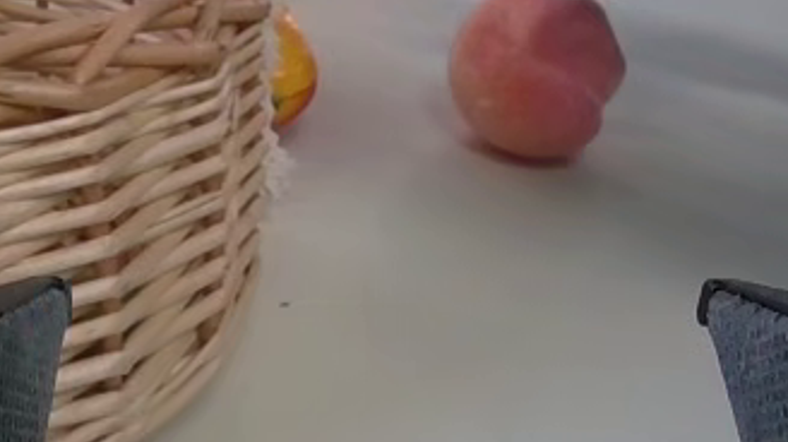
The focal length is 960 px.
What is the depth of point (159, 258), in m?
0.192
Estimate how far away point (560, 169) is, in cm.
37.8
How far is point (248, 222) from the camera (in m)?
0.234
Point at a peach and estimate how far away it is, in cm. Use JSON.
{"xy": [536, 70], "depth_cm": 34.1}
